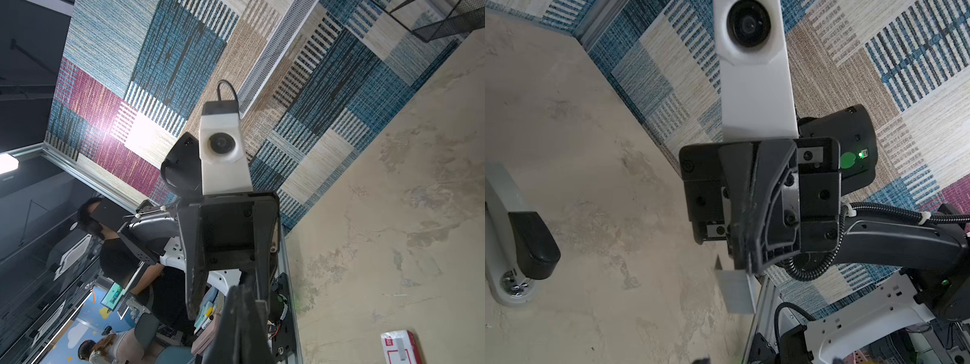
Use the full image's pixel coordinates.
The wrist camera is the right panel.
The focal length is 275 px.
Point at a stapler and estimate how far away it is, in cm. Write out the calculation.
Position in the image: (505, 217)
Edges: (486, 160), (533, 293)
Span in the image = sqrt((533 - 486)^2 + (293 - 160)^2) = 141 px
Actual span: about 14.5 cm
Distance = focal length * actual span / span in the image = 275 * 14.5 / 141 = 28.3 cm
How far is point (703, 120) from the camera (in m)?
0.703
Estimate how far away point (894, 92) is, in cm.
60.5
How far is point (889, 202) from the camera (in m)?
0.690
